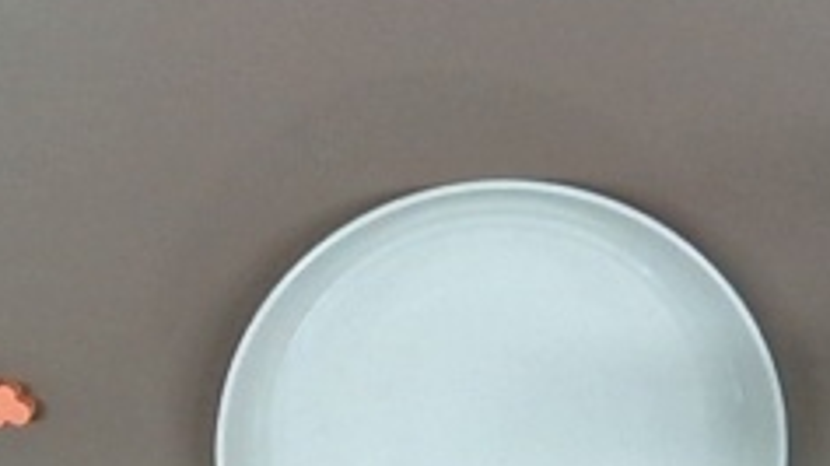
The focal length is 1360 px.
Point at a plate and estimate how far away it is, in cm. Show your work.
Position in the image: (506, 436)
Opposite edges: (218, 450), (786, 450)
Span in the image = 786 − 218 = 568 px
Physical span ≈ 19.9 cm
Distance = focal length × physical span / span in the image = 1360 × 19.9 / 568 = 47.6 cm
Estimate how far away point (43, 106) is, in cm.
47.5
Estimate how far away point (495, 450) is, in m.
0.491
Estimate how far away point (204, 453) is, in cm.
49.7
